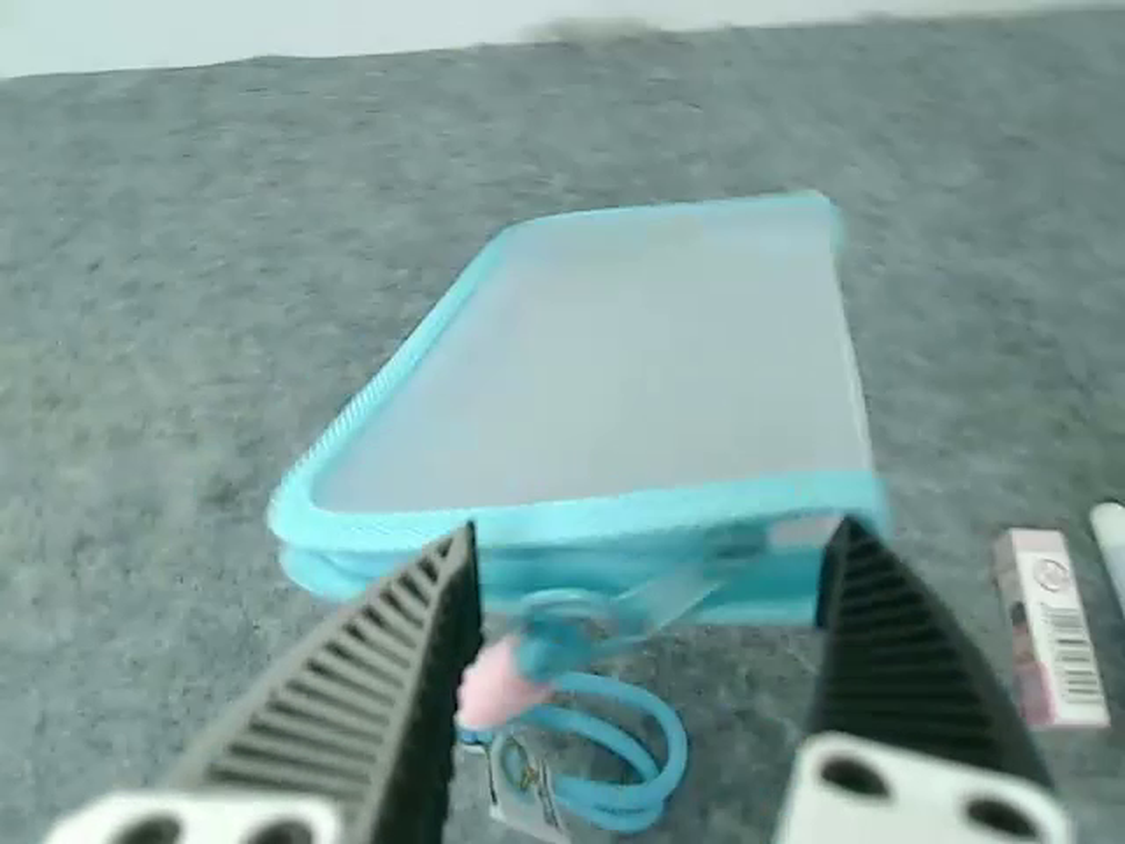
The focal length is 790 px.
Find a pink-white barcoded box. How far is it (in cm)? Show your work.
Location: (1048, 625)
Endpoints: (1031, 530), (1067, 729)
Size in pixels = √((1067 - 1031)² + (729 - 530)²) = 202 px
Physical size ≈ 5.7 cm
Depth = focal length × physical size / size in pixels = 790 × 5.7 / 202 = 22.3 cm
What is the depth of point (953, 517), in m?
0.25
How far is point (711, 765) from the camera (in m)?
0.22
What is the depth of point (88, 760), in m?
0.23
